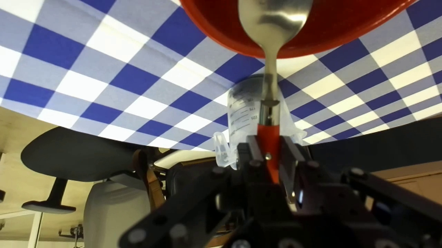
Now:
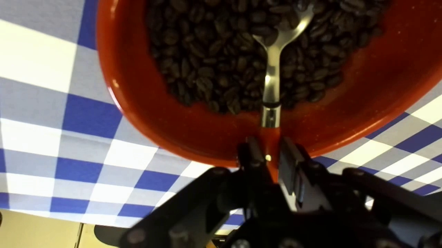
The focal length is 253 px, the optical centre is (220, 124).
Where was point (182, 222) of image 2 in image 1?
on the gripper
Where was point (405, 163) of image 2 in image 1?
[346, 106]
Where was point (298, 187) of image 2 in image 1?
on the gripper
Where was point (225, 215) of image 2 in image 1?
on the gripper
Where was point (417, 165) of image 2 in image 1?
[353, 110]
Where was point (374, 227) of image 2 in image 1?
on the gripper
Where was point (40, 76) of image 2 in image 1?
out of view
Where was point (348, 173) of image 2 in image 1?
on the gripper
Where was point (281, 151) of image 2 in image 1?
on the gripper
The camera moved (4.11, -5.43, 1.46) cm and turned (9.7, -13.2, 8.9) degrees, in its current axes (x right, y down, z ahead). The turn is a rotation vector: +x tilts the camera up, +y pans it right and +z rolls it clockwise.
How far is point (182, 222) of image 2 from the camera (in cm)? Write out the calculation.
Same point in image 1: it moves with the camera, so can't triangulate
Depth ~ 9.1 cm
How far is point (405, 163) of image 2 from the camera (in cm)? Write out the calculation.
Same point in image 1: (346, 106)
Lens distortion: small
Corrected for the turn = (346, 106) rotated by (-9.7, 13.2, -8.9) degrees = (427, 122)
Parallax in y = 122 - 163 = -41 px
Pixels from centre = 122 - 124 = -2 px
Depth = (focal length * move down - pixels from centre * move ahead) / parallax = (253 * (-5.43) - (-2) * 1.46) / (-41) = (-1373.79 - (-2.92)) / (-41) = -1370.87 / (-41) = 33.4 cm
